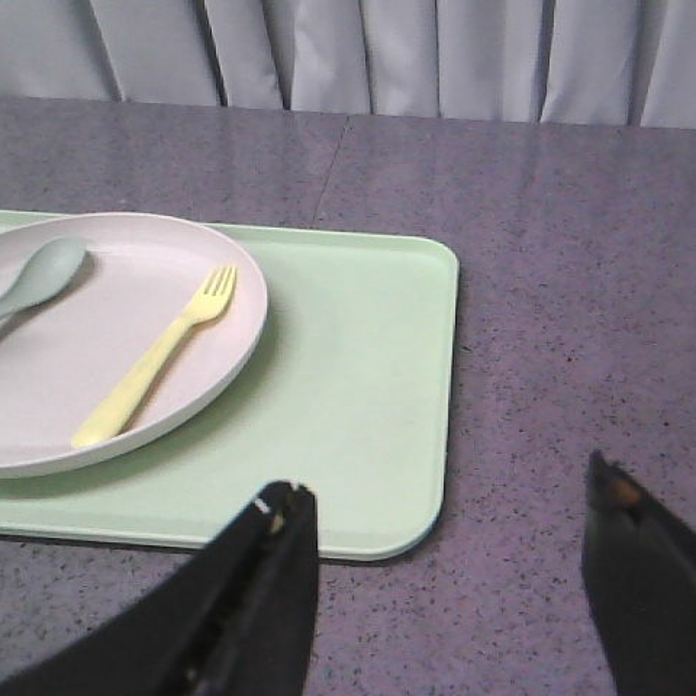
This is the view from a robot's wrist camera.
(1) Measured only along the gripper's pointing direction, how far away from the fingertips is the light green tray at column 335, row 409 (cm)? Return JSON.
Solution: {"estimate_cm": 26.1}
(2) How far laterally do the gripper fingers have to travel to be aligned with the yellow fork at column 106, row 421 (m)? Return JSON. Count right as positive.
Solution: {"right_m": -0.178}
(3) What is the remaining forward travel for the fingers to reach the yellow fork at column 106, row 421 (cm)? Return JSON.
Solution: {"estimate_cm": 24.2}
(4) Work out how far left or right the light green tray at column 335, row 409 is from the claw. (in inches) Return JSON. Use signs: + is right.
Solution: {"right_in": -2.3}
